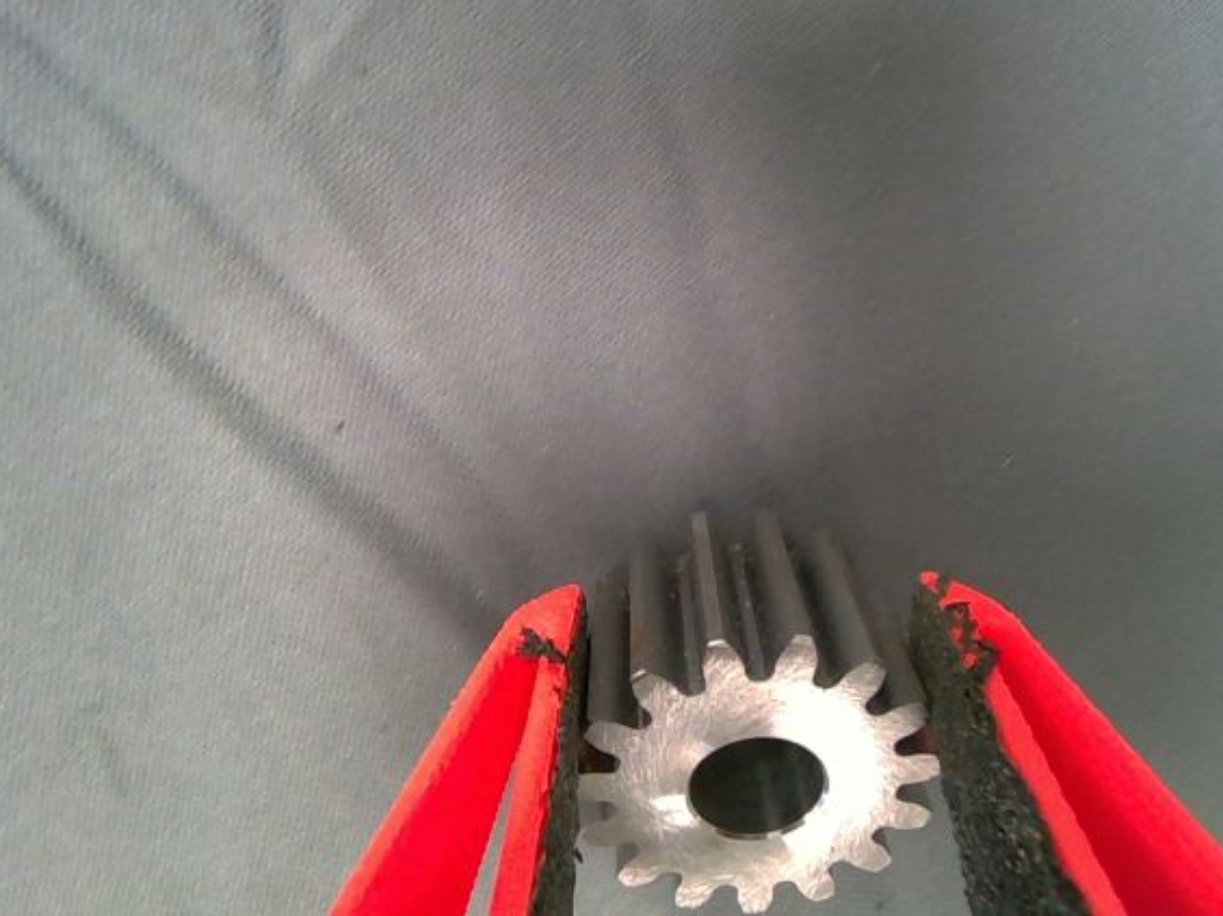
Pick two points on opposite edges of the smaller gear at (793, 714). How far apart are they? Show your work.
Real size ≈ 3.4 cm
Endpoints: (588, 702), (923, 723)
Size in the image = √((923 − 588)² + (723 − 702)²) = 336 px
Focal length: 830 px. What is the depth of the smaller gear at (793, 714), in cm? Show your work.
Depth = focal length × real size ÷ size in the image = 830 × 3.4 ÷ 336 = 8.4 cm
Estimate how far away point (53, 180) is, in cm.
9.1
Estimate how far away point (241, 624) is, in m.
0.11
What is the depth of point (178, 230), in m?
0.09
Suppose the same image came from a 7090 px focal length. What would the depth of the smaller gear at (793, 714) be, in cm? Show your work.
Depth = focal length × real size ÷ size in the image = 7090 × 3.4 ÷ 336 = 71.7 cm
